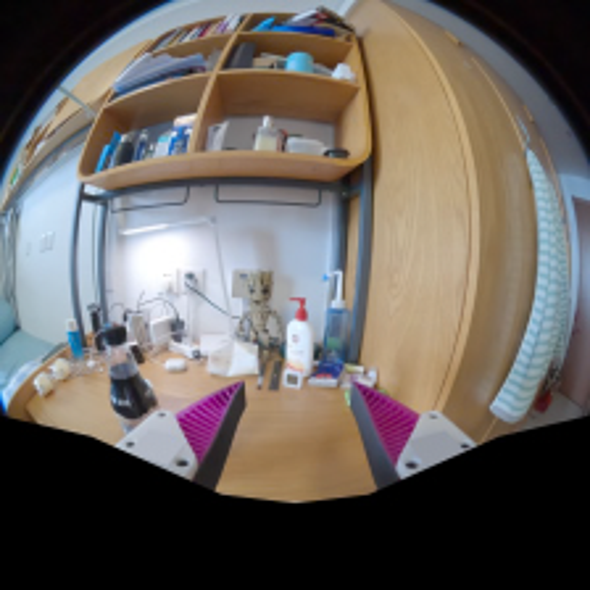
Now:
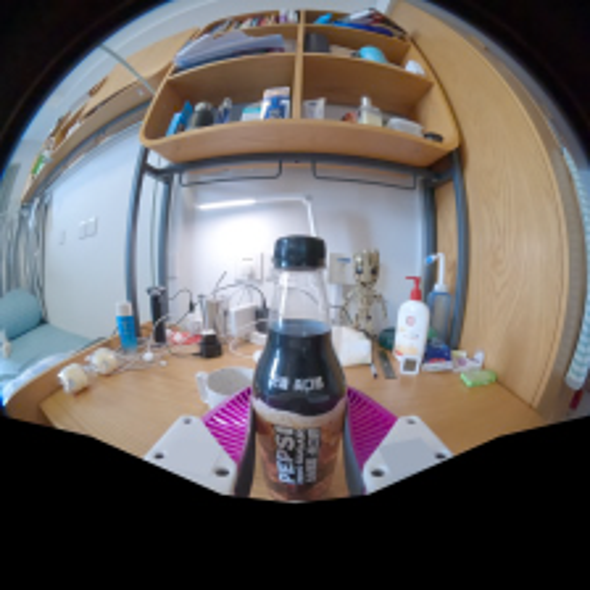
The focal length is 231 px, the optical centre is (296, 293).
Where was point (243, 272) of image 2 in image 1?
[163, 287]
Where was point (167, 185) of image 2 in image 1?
[104, 207]
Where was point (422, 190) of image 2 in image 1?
[336, 203]
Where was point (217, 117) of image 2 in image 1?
[136, 149]
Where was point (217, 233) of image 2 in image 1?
[142, 250]
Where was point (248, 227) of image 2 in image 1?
[167, 246]
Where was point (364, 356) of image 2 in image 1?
[251, 368]
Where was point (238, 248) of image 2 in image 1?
[159, 265]
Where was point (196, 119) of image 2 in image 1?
[117, 154]
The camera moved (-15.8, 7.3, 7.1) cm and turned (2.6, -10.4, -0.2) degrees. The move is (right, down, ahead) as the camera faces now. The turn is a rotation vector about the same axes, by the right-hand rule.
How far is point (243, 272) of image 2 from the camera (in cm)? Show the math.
Same point in image 1: (163, 287)
Lens distortion: too large to triangulate
Depth by eye: about 69.9 cm
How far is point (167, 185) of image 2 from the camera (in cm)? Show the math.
Same point in image 1: (104, 207)
Lens distortion: too large to triangulate
Depth by eye: about 61.9 cm
